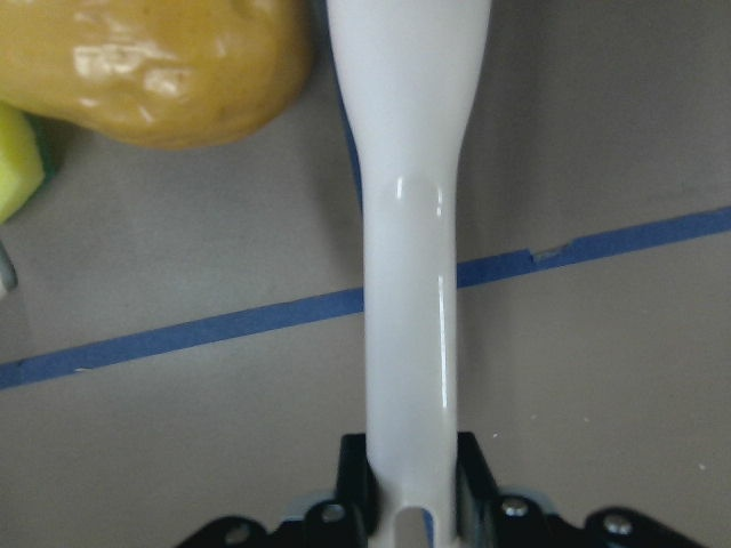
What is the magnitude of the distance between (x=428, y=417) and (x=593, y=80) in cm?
13.0

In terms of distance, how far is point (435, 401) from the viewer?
0.429 feet

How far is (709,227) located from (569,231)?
0.056m

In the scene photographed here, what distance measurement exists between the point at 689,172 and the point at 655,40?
0.162 feet

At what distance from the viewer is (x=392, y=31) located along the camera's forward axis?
0.118 metres

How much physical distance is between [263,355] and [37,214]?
92mm

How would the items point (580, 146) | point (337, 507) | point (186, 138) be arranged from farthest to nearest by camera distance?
point (580, 146)
point (186, 138)
point (337, 507)

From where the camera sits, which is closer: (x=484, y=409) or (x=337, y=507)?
(x=337, y=507)

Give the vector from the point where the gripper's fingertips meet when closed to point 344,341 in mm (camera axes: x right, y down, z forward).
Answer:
(-21, -32, 43)

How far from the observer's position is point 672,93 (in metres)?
0.185

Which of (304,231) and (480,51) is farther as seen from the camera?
(304,231)

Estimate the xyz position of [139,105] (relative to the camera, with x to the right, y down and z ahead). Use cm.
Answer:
(-6.4, -4.8, 14.9)

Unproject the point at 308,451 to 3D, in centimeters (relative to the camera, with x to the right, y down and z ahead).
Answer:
(-2.4, 7.2, 21.8)

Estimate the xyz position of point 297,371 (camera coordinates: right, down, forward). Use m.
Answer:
(-0.027, 0.037, 0.206)

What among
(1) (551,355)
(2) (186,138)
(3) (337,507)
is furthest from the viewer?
(1) (551,355)

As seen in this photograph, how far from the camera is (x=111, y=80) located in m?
0.145

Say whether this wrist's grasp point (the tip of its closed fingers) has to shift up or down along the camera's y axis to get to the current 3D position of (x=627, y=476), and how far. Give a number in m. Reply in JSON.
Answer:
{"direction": "down", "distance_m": 0.032}

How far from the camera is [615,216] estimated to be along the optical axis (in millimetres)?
197

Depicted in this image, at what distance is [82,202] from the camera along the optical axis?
181 mm

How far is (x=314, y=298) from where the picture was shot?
19.8 centimetres

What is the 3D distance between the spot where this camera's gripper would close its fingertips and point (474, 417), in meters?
0.067

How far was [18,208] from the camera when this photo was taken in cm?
17.6

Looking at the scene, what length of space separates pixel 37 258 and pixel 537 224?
17.9 cm

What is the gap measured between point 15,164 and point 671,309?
0.788ft

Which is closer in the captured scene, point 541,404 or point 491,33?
point 491,33

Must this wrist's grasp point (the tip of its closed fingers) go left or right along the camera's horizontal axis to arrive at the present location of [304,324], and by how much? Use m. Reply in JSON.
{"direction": "left", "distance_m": 0.036}

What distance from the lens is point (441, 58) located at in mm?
121
